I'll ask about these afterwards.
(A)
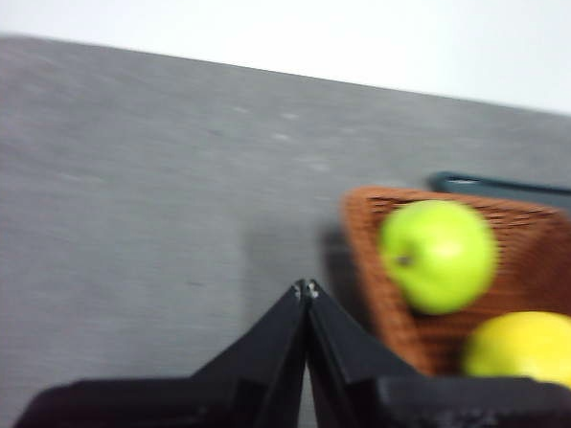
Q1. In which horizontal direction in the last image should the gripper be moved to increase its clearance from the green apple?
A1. Left.

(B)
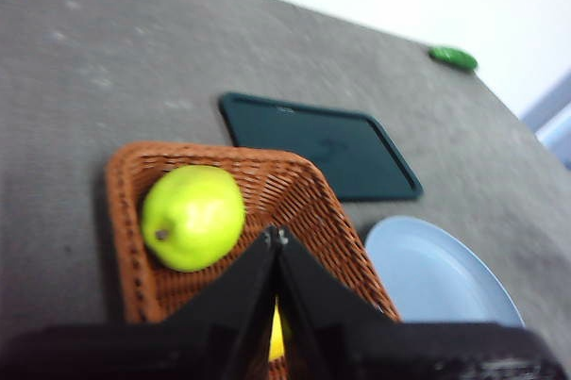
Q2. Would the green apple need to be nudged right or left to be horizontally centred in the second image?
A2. Right.

